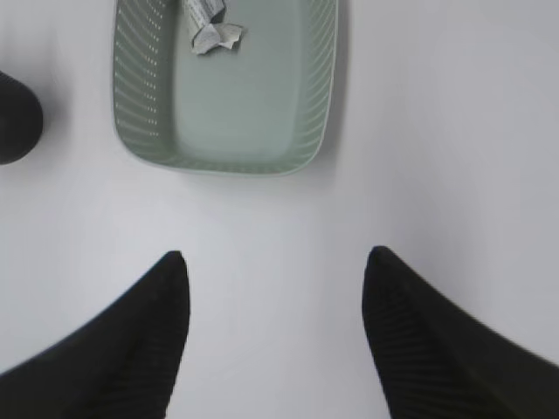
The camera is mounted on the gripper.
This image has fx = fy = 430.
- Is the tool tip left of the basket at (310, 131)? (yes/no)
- yes
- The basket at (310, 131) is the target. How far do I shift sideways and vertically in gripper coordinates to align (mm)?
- Move 30 millimeters to the right and 22 millimeters down.
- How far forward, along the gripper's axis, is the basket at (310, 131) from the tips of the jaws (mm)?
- 228 millimeters from the fingertips.
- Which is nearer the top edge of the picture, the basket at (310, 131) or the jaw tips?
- The basket at (310, 131) is nearer the top of the picture than the jaw tips.
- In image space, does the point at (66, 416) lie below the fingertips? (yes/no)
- Yes.
